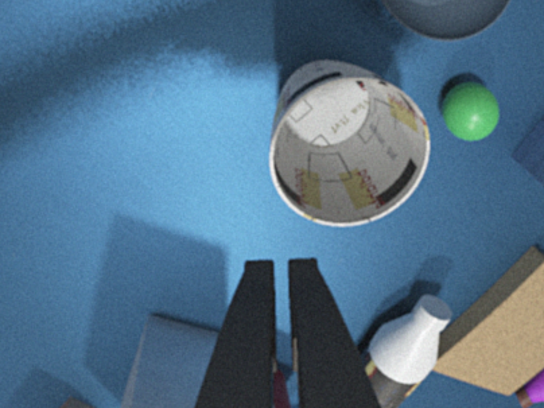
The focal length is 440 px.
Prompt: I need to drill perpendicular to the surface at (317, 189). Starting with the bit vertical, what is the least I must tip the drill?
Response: roughly 83°

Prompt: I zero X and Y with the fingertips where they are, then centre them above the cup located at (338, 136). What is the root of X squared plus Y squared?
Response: roughly 4.1 cm

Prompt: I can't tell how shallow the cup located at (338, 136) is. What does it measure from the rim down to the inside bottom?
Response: roughly 7.4 cm

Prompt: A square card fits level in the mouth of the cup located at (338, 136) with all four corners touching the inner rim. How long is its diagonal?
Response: roughly 7.4 cm

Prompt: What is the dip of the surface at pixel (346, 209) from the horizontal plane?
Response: roughly 86°

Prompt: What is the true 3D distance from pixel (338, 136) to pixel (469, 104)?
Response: roughly 8.5 cm

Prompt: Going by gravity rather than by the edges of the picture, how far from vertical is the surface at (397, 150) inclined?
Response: roughly 7°

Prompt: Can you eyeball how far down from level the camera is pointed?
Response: roughly 58°

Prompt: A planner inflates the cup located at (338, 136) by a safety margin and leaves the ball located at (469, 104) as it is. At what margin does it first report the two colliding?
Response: roughly 4.2 cm

